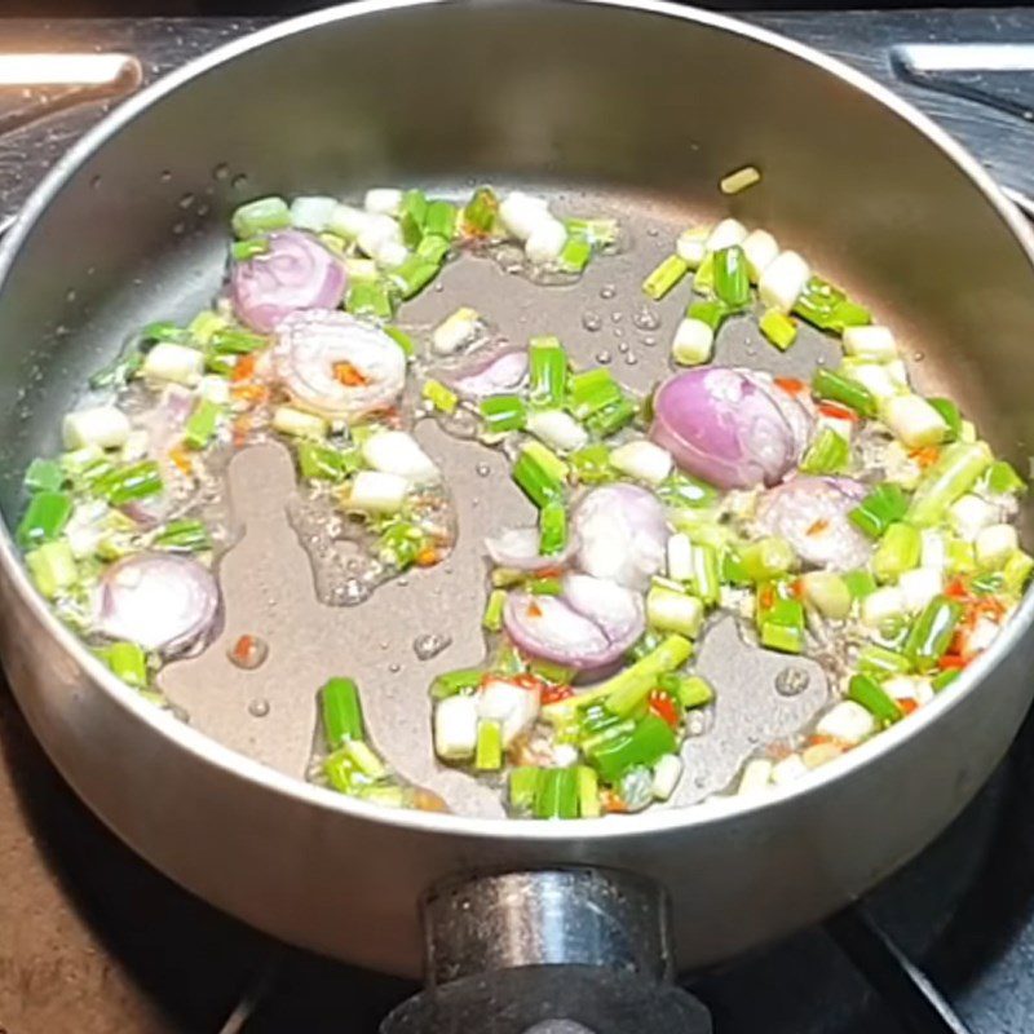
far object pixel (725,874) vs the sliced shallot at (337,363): The sliced shallot at (337,363).
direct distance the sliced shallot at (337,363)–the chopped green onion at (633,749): 108 mm.
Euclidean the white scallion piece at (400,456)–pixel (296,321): 40 mm.
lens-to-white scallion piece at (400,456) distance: 626 mm.
